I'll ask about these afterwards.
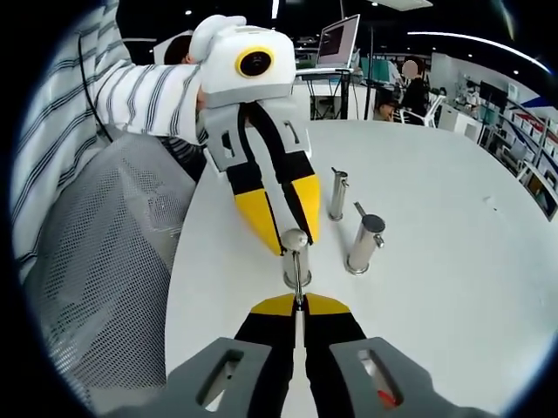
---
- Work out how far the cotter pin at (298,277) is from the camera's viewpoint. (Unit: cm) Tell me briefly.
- Roughly 12.0 cm.
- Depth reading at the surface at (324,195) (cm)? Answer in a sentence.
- That's 25.8 cm.
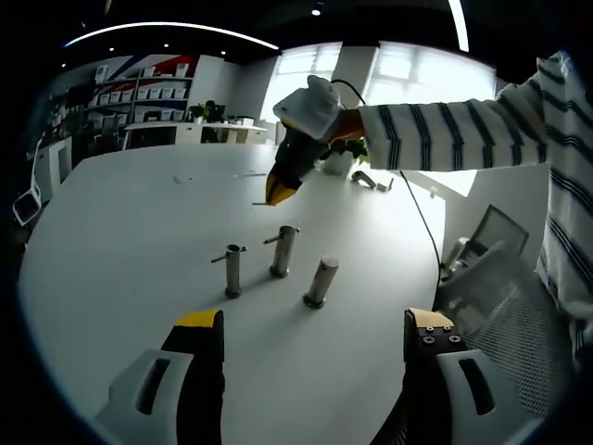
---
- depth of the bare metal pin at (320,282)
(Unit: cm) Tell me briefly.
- Approximately 20.0 cm.
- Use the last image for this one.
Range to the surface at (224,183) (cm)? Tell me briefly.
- Maybe 47.1 cm.
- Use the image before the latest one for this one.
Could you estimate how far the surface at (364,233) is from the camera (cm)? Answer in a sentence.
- It's 13.5 cm away.
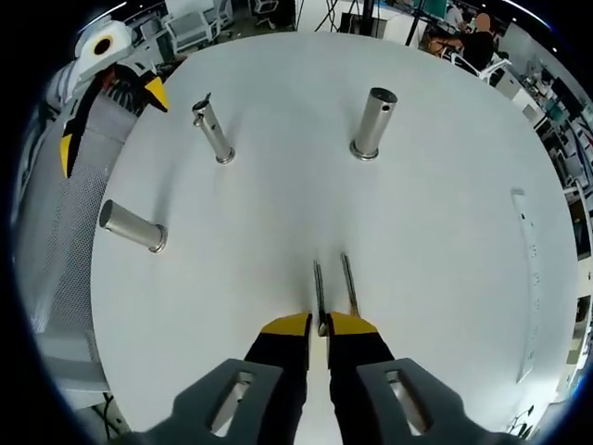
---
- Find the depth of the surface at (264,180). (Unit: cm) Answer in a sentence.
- I'd estimate 15.8 cm.
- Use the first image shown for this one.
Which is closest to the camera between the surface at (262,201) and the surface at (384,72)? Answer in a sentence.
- The surface at (262,201) is closest.
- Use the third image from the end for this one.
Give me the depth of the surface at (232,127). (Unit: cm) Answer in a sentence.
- The surface at (232,127) sits about 12.8 cm away.
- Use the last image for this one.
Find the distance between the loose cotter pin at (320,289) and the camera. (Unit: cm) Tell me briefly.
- Roughly 13.2 cm from the viewpoint.
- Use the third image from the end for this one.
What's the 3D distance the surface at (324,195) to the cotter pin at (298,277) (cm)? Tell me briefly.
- Just about 16.0 cm.
